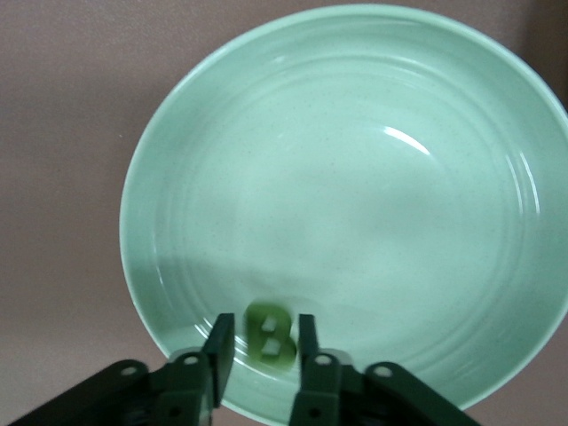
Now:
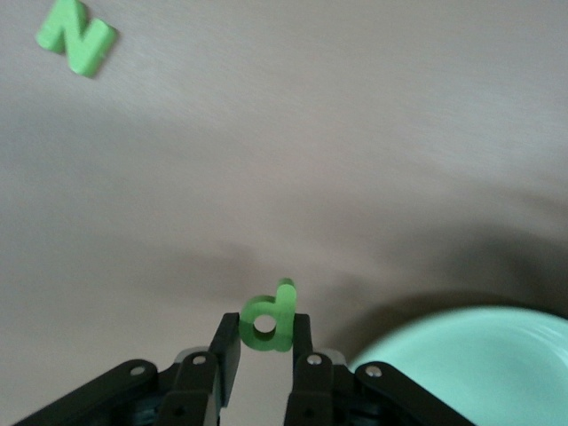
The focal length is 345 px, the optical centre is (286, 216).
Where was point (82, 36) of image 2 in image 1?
out of view
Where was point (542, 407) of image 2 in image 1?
[442, 208]
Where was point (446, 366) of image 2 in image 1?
[310, 150]
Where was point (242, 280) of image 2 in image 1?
[15, 24]
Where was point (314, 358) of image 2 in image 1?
on the gripper
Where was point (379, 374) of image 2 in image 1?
on the gripper
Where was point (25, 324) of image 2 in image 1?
out of view
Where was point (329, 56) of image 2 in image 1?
out of view
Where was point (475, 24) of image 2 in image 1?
out of view
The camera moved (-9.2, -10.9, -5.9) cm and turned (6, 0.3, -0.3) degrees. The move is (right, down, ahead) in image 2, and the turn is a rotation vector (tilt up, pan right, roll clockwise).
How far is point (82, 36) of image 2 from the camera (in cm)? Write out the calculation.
Match in image 1: out of view, so can't triangulate
Depth ≈ 18.4 cm
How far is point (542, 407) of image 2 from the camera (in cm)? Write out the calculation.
Match in image 1: (442, 208)
Lens distortion: small
Corrected for the turn = (442, 208) rotated by (-6, -0.3, 0.3) degrees = (440, 245)
Disparity in y = 245 − 407 = -162 px
Pixels from centre = 245 − 216 = 29 px
Depth = (focal length × move down − pixels from centre × move ahead) ÷ disparity = (345 × (-10.9) − 29 × (-5.9)) ÷ (-162) = (-3760.5 − (-171.1)) ÷ (-162) = -3589.4 ÷ (-162) = 22.2 cm
